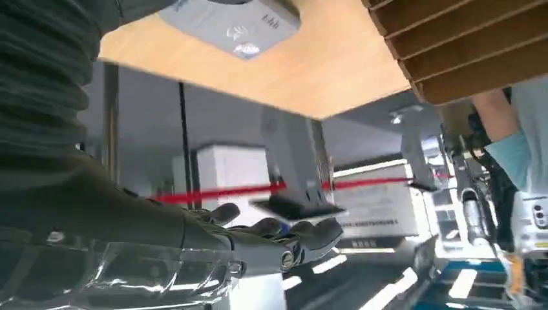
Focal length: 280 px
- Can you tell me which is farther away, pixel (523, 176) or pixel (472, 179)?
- Pixel (472, 179) lies farther out.
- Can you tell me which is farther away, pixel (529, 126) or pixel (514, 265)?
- Pixel (514, 265) lies farther out.
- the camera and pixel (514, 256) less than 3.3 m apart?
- yes
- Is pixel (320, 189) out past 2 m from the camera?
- no
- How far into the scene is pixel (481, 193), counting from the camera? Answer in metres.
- Estimated at 1.72 m.
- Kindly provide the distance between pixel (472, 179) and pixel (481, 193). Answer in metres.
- ~0.10 m
